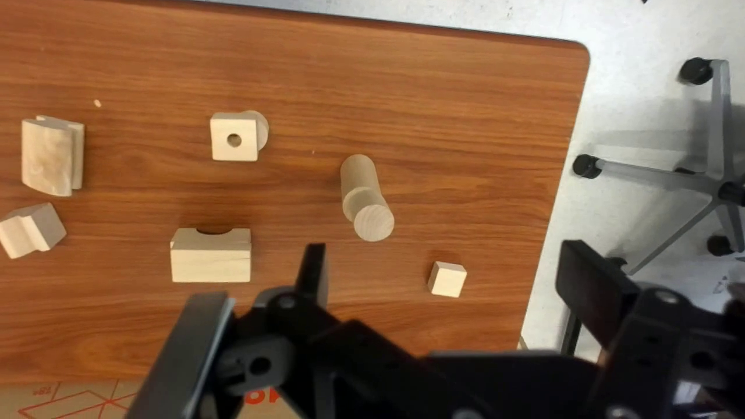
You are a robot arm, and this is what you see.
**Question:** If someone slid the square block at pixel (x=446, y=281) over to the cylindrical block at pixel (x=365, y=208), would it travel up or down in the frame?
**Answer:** up

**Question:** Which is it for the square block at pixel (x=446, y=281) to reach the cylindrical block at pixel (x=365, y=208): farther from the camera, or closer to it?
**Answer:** closer

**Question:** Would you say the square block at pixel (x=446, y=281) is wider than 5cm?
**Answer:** no

